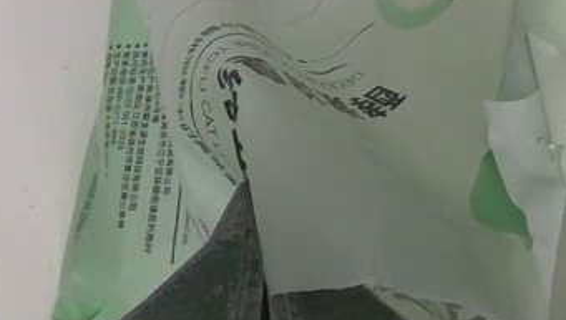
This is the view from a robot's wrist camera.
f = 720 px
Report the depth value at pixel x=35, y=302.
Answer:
341 mm
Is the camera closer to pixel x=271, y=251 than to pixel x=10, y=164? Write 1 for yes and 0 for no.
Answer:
1
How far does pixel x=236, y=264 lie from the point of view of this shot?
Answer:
100 mm
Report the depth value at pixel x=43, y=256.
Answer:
343 mm
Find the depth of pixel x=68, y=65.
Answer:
347 mm
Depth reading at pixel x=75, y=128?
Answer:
348 mm
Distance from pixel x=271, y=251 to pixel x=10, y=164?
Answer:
266 mm
